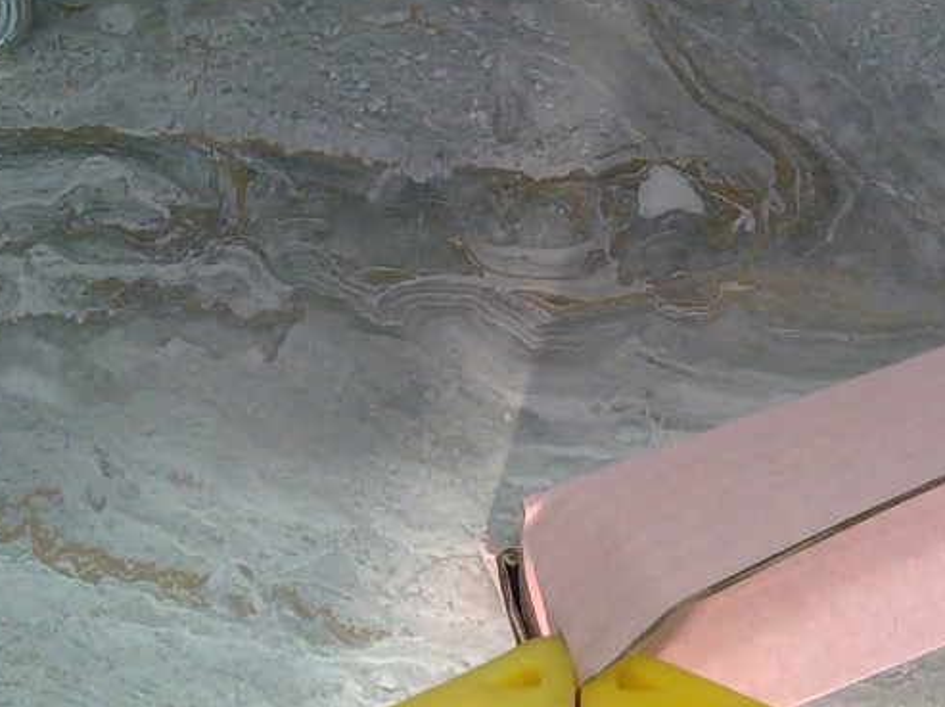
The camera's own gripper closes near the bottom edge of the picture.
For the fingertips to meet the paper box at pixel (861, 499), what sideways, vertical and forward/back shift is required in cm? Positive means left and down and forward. -4.5, -0.8, +3.0
